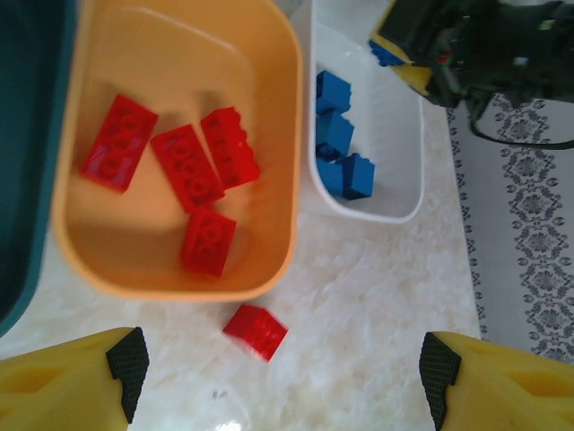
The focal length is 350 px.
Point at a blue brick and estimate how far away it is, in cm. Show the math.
Location: (334, 130)
Endpoints: (334, 113), (334, 159)
Apparent span = 159 - 113 = 46 px
Physical span ~ 4.7 cm
Distance = focal length * physical span / apparent span = 350 * 4.7 / 46 = 35.8 cm
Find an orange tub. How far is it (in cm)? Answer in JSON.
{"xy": [188, 58], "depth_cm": 30.8}
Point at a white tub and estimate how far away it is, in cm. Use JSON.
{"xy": [334, 29], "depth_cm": 41.2}
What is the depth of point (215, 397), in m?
0.294
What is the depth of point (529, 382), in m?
0.070
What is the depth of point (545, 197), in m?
0.530
